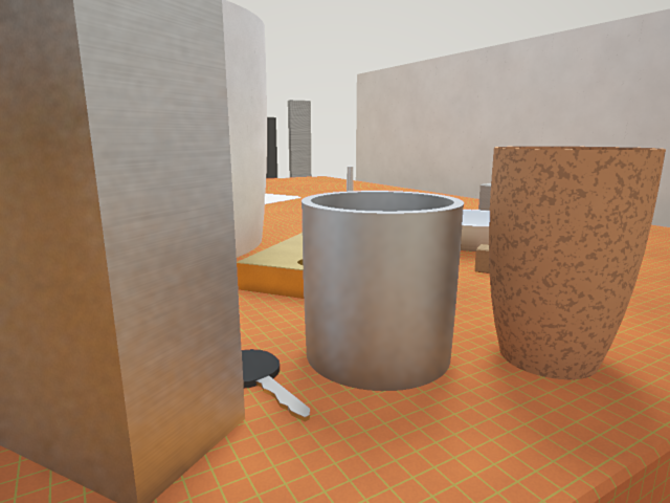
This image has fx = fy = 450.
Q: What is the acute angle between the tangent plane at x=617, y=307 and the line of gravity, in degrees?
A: 9
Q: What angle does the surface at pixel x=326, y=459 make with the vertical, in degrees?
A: 90
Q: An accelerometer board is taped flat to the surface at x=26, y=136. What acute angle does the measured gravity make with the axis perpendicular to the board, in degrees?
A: 90
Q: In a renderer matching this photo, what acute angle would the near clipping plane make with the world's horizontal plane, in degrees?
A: 76
